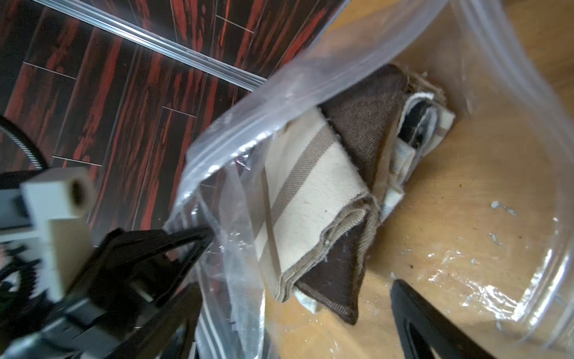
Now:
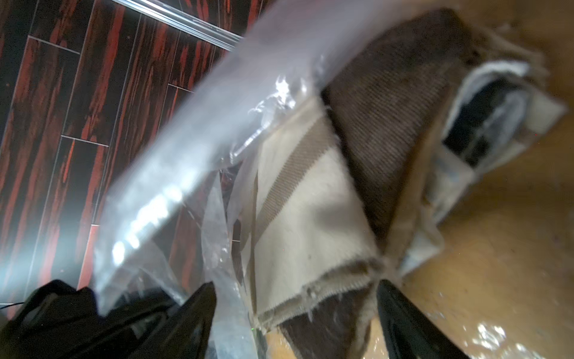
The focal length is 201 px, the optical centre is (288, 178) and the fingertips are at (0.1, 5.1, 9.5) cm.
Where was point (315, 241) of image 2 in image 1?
[329, 199]
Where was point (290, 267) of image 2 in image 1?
[308, 229]
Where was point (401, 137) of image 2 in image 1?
[375, 132]
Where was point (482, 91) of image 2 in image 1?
[414, 107]
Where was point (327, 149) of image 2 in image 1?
[332, 143]
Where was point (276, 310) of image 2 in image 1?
[297, 265]
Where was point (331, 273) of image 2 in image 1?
[343, 211]
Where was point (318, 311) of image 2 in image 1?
[332, 250]
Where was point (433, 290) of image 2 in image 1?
[403, 236]
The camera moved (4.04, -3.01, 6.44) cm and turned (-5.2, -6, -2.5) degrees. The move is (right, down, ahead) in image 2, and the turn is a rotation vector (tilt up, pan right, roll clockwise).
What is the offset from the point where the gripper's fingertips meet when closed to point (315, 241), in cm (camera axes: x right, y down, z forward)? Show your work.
Same point in image 1: (329, 199)
Lens distortion: small
Corrected for the turn = (329, 199) rotated by (5.2, 6, 2.5) degrees = (351, 183)
Disparity in y = 183 − 241 = -58 px
Pixels from centre = 183 − 178 = 5 px
Depth = (focal length × move down − pixels from centre × move ahead) ÷ disparity = (201 × (-3.01) − 5 × 6.44) ÷ (-58) = (-605.01 − 32.2) ÷ (-58) = -637.21 ÷ (-58) = 11.0 cm
Right of the camera ≈ 1.5 cm
Down from the camera ≈ 3.2 cm
Offset = (right, down, depth) − fingertips = (1.5, 3.2, 11.0) − (0.1, 5.1, 9.5) = (1.4, -1.9, 1.5) cm
Between the fingers? no
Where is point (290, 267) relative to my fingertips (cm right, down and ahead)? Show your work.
Same point in image 1: (308, 229)
Lens distortion: small
Corrected for the turn = (308, 229) rotated by (5.2, 6, 2.5) degrees = (327, 212)
Disparity in y = 212 − 267 = -55 px
Pixels from centre = 212 − 178 = 34 px
Depth = (focal length × move down − pixels from centre × move ahead) ÷ disparity = (201 × (-3.01) − 34 × 6.44) ÷ (-55) = (-605.01 − 218.96) ÷ (-55) = -823.97 ÷ (-55) = 15.0 cm
Right of the camera ≈ 0.1 cm
Down from the camera ≈ 6.2 cm
Offset = (right, down, depth) − fingertips = (0.1, 6.2, 15.0) − (0.1, 5.1, 9.5) = (0.0, 1.1, 5.5) cm
Between the fingers? no
